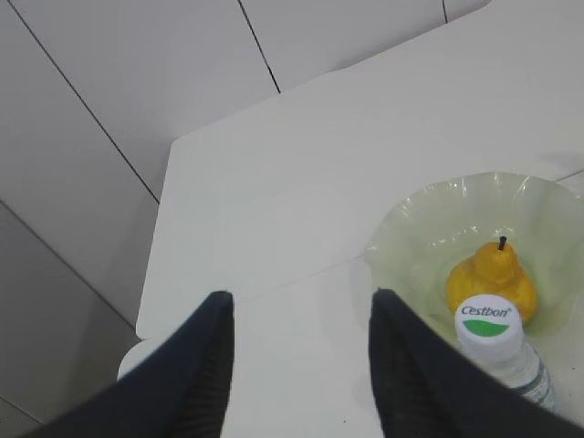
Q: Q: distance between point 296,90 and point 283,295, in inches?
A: around 23.6 inches
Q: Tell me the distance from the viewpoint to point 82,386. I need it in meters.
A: around 1.131 meters
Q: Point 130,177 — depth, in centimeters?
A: around 111.4 centimeters
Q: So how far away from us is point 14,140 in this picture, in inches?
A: around 40.0 inches
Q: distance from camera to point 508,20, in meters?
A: around 0.890 meters
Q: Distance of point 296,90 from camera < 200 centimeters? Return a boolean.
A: true
